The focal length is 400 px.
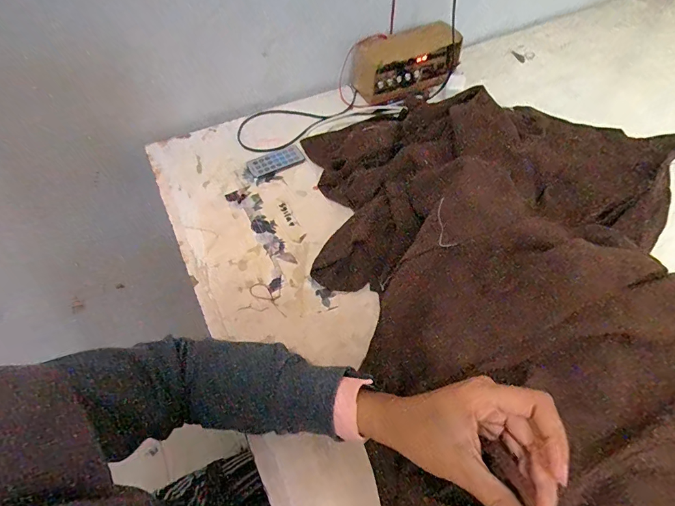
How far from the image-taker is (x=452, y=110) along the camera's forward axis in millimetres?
499

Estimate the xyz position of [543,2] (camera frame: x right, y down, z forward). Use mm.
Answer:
(438, -533, 844)

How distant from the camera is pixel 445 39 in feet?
2.34

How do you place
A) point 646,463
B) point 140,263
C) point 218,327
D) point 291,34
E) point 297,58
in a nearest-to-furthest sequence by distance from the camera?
point 646,463 → point 218,327 → point 140,263 → point 291,34 → point 297,58

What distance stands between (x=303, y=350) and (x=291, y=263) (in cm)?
11.5

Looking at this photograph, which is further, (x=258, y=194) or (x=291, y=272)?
(x=258, y=194)

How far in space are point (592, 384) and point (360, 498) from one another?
0.23 m

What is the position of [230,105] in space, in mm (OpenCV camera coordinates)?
(-194, -268, 716)

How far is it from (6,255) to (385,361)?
17.56 inches

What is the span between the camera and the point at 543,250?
1.315 ft

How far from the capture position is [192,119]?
0.71 metres

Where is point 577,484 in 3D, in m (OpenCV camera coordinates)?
(0.189, 0.183, 0.312)

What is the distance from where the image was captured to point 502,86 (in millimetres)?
704

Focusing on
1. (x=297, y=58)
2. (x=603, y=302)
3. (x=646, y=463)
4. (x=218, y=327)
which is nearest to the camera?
(x=646, y=463)

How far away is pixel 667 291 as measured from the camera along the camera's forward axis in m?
0.40

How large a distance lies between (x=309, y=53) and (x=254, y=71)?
0.436 feet

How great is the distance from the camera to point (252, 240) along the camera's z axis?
0.53 meters

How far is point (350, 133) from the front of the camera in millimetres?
621

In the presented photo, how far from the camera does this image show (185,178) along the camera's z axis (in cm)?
58.5

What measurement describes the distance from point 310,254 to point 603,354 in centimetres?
32.8

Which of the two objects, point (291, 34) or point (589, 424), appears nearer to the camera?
point (589, 424)

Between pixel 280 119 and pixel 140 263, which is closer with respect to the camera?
pixel 140 263

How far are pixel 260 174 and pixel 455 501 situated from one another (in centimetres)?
47.1
